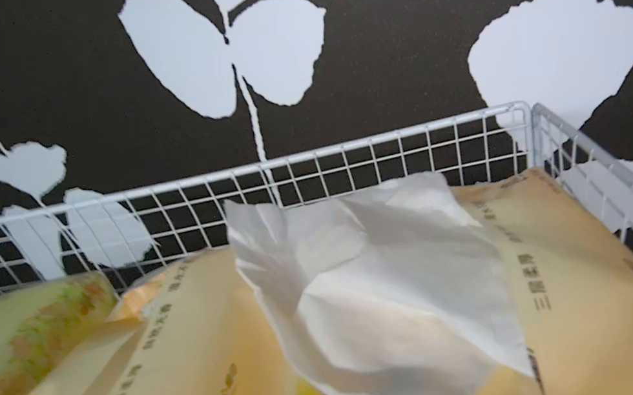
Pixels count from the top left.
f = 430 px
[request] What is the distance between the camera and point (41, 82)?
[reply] 14.8 inches
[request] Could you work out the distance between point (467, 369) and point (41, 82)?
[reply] 15.0 inches
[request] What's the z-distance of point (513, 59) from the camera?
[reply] 10.5 inches
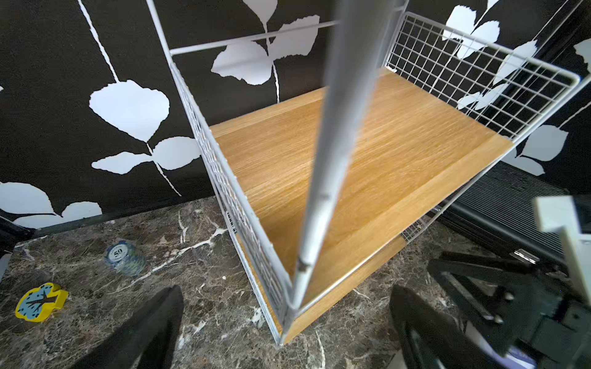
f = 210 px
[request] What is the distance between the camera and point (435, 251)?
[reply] 16.5 inches
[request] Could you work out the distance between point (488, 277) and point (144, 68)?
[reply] 17.6 inches
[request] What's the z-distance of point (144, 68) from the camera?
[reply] 11.1 inches
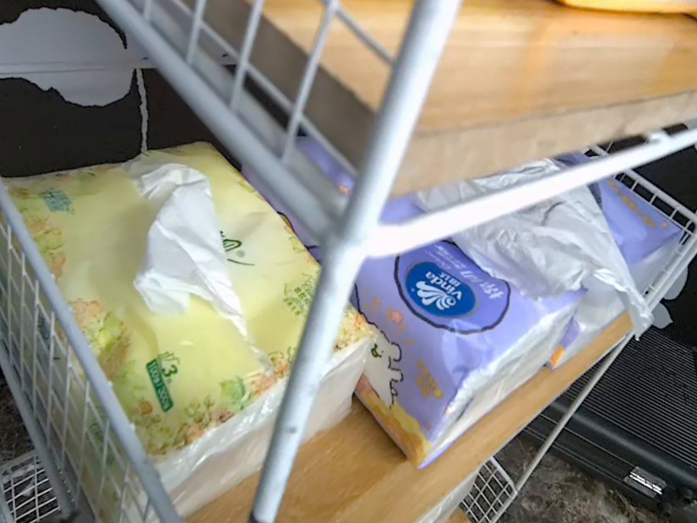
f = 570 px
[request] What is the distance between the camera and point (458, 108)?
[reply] 2.9 inches
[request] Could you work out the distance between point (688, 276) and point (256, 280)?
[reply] 29.6 inches
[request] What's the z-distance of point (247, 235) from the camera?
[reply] 8.8 inches
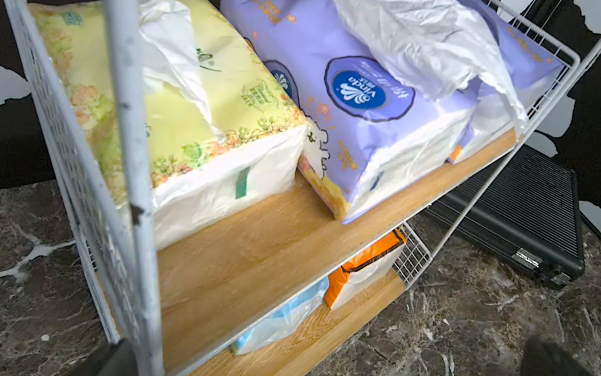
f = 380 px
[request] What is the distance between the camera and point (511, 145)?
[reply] 11.5 inches
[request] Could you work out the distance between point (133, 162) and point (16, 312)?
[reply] 16.3 inches
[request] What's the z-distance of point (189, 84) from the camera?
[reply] 6.8 inches
